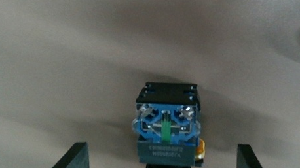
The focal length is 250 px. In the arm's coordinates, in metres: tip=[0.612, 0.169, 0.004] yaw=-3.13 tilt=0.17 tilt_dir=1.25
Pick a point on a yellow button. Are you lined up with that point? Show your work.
Yellow button: at (168, 161)
Where the gripper would land: (165, 150)
Offset right in the image ≈ 0.004 m
Offset up in the image ≈ 0.008 m, after correcting for the viewing angle (in raw pixels, the point is below the landing spot)
Image right, in the arm's axes = (cos(yaw), sin(yaw)) = (cos(-3.13), sin(-3.13)) = (-1.000, -0.012)
Image up, in the arm's axes = (-sin(yaw), cos(yaw)) = (0.012, -1.000)
Move = offset right × image right + offset up × image up = 0.004 × (-1.000, -0.012) + 0.008 × (0.012, -1.000) = (-0.004, -0.008) m
Target = tip + move = (0.612, 0.169) + (-0.004, -0.008) = (0.608, 0.161) m
Length of the move = √((-0.004)² + (-0.008)²) = 0.009 m
Lined up (within 0.02 m)? 0.009 < 0.02, so yes
